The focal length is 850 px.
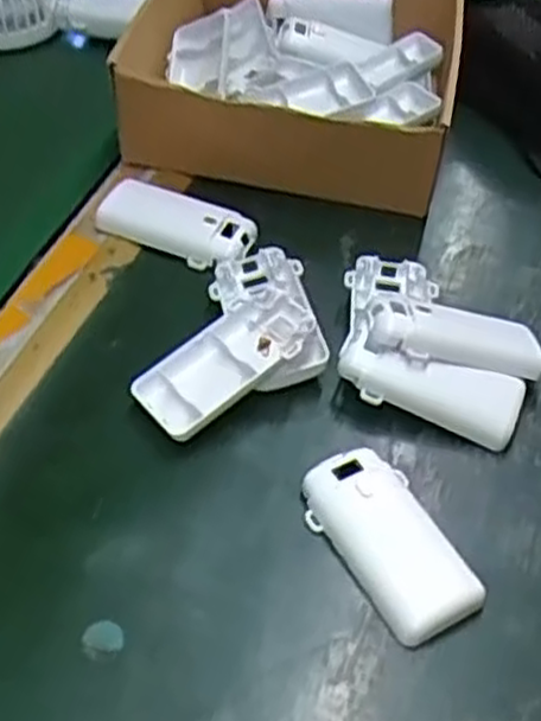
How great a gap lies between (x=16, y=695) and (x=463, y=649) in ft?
0.59

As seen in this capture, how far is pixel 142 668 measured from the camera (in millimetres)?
344

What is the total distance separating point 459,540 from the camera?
1.265 feet

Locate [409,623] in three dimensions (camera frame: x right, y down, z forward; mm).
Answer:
(59, 111, 356)

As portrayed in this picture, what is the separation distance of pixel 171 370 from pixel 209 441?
0.04 m

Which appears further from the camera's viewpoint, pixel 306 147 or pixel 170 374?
pixel 306 147

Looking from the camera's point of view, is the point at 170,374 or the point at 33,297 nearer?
the point at 170,374

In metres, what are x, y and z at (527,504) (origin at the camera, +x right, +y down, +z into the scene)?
(0.123, 0.069, 0.402)

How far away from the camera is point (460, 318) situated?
1.484 ft

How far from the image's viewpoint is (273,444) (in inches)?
16.93

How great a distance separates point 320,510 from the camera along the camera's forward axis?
0.39m

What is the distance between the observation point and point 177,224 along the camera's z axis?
0.52 meters

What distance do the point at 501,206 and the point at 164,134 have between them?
8.96 inches

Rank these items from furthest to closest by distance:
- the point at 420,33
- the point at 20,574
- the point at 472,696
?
1. the point at 420,33
2. the point at 20,574
3. the point at 472,696

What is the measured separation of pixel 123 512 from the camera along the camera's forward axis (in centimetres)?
39.9

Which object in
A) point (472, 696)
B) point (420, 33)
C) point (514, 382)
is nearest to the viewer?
point (472, 696)

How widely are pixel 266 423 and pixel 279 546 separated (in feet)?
0.23

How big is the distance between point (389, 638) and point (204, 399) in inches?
5.73

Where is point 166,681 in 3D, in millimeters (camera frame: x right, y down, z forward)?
(-41, 128, 341)

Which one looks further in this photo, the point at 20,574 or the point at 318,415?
the point at 318,415

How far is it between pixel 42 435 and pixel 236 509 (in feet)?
0.34

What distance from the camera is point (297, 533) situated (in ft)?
1.29

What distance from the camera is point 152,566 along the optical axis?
0.38m
